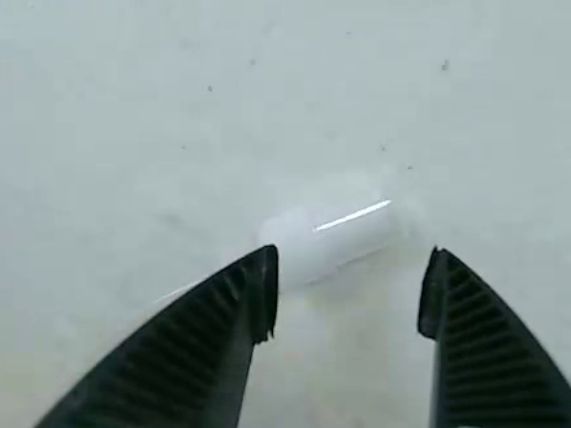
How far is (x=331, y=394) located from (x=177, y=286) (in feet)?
0.216

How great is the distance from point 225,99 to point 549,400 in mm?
148

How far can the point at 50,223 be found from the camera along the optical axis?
232 mm

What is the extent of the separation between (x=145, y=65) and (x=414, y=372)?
14.2cm

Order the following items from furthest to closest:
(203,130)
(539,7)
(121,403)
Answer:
(203,130) > (539,7) > (121,403)

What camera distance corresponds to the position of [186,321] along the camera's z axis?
0.111 meters

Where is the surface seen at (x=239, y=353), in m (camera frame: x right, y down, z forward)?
(-0.009, 0.027, 0.116)

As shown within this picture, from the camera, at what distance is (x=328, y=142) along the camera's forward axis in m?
0.190

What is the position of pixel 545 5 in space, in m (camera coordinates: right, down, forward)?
(0.075, -0.060, 0.165)

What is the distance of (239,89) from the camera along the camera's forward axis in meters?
0.202

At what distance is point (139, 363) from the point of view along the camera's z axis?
0.101 meters

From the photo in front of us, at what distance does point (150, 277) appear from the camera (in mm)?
216

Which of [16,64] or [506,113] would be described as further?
[16,64]

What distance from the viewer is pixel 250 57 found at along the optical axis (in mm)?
201

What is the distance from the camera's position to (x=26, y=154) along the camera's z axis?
23.5 centimetres

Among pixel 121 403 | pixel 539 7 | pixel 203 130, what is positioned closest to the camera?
pixel 121 403

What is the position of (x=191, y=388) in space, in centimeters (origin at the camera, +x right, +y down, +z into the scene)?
(-1.5, 2.9, 9.8)

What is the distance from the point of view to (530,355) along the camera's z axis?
0.317 ft

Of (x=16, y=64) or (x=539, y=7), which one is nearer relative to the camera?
(x=539, y=7)

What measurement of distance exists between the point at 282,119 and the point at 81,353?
0.388 feet

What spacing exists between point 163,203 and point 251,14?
0.072 m

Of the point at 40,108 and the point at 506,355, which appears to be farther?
the point at 40,108

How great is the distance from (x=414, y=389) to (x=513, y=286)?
1.75 inches
